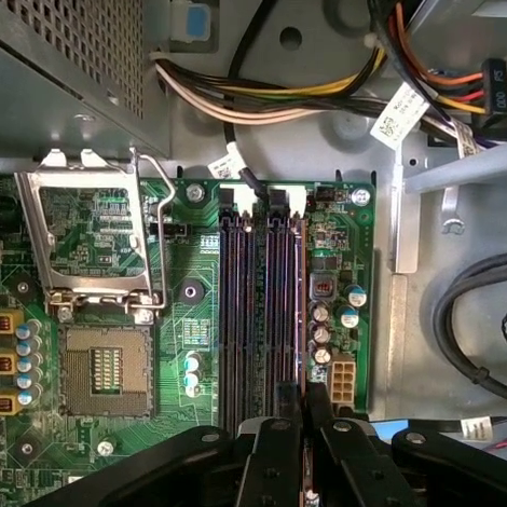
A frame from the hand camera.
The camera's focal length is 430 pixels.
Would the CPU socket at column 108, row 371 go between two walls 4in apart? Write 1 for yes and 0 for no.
1
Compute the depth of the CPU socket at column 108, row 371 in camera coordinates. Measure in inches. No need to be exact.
roughly 8in
